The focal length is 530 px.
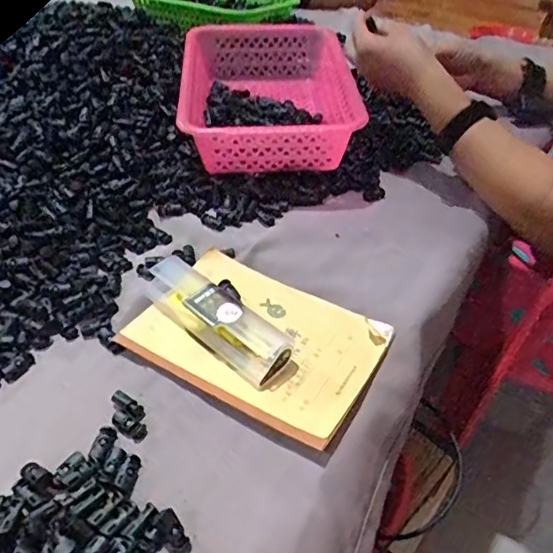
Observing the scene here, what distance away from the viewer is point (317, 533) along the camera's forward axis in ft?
1.235

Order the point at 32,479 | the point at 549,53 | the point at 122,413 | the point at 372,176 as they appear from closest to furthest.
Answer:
the point at 32,479 < the point at 122,413 < the point at 372,176 < the point at 549,53

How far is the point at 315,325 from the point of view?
19.27 inches

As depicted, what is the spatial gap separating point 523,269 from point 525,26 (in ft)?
3.545

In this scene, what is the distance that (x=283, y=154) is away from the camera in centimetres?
61.3

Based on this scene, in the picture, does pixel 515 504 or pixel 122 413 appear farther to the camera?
pixel 515 504

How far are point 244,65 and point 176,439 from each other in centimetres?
58.8

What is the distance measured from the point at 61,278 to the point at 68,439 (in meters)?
0.175

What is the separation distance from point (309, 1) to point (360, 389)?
1.065 meters

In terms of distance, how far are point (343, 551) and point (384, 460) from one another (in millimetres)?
88

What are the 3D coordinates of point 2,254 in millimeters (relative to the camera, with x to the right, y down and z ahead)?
(-268, -21, 518)

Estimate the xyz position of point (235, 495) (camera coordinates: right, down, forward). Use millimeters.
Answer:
(-29, 157, 380)

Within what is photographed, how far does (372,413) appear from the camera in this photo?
443 mm

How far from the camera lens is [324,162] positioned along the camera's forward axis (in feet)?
2.073

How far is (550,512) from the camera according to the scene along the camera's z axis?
0.924 meters

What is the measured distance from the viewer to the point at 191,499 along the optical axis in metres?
0.378

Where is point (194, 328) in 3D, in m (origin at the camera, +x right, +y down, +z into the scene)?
(-0.074, 0.046, 0.473)

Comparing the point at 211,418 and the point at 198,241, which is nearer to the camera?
the point at 211,418

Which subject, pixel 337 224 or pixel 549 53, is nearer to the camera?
pixel 337 224

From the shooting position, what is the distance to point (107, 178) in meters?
0.610

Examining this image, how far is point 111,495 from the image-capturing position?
1.206ft

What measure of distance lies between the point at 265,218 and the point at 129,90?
25.0cm

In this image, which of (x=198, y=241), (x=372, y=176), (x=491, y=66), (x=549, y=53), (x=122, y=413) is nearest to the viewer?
(x=122, y=413)
